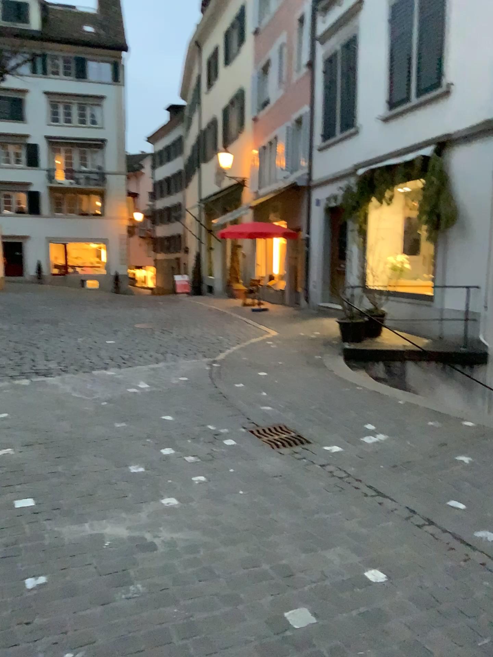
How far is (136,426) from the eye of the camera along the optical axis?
4480 mm

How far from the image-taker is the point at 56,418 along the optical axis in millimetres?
4531

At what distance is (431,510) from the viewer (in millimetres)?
3059

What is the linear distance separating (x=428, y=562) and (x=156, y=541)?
1.29 metres

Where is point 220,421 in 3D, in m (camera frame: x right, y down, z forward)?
(-0.21, 0.86, 4.69)

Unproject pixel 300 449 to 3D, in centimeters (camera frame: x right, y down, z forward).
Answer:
(41, 95, 405)

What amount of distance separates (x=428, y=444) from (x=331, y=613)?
2.19 m

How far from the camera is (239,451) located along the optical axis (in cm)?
399

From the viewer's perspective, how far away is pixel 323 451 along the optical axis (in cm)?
400

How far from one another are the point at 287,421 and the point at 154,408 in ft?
4.03

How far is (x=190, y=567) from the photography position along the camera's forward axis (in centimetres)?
243

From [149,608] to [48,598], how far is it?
41cm

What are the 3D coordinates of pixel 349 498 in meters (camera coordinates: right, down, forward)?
(0.62, 1.05, 3.23)

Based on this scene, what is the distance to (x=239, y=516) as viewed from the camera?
2.96m

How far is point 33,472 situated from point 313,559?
192cm

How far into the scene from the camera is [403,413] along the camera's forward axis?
15.6ft

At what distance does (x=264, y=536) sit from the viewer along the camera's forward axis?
8.98ft
